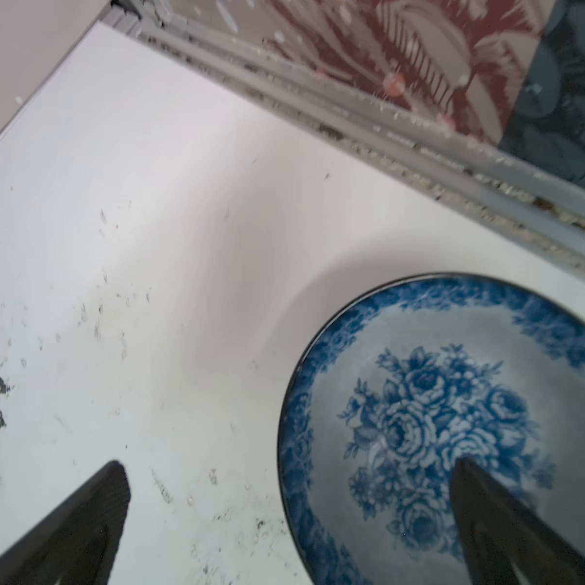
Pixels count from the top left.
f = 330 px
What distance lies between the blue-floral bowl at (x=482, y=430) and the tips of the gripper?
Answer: 9.0 centimeters.
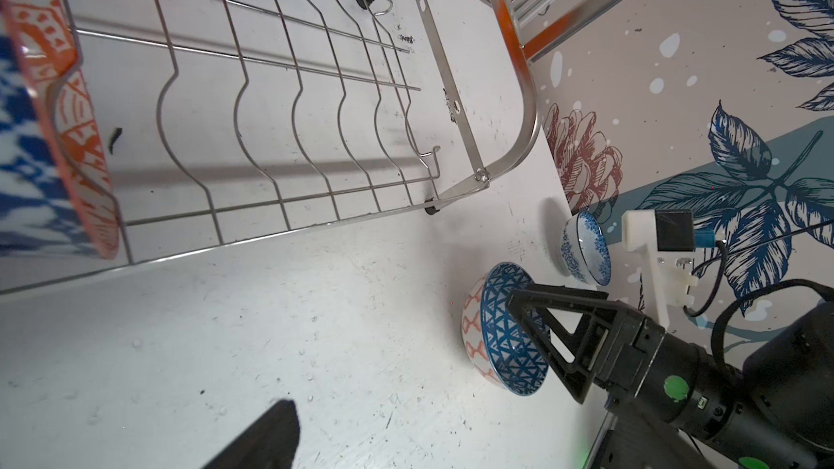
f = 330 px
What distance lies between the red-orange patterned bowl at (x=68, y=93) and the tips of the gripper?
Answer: 19.7 centimeters.
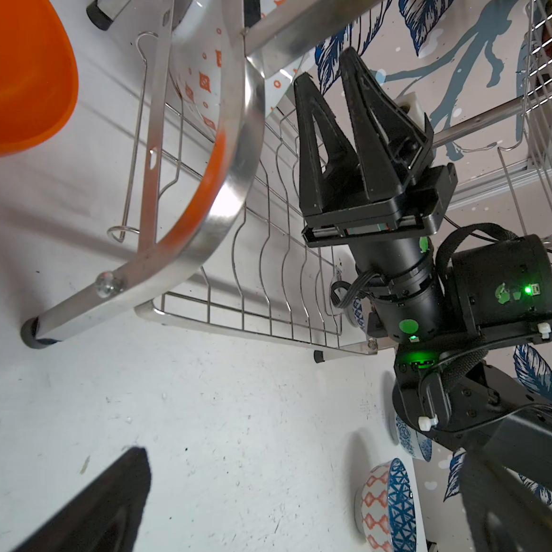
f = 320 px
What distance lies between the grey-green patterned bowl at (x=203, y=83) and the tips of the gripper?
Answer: 20.1 centimeters.
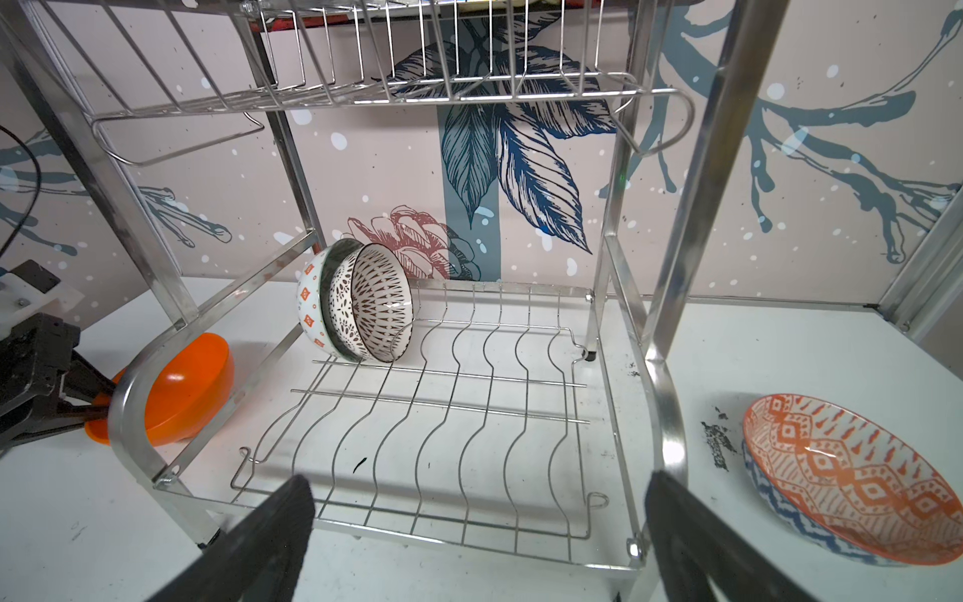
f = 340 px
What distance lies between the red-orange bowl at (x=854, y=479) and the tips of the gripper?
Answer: 35.3 centimeters.
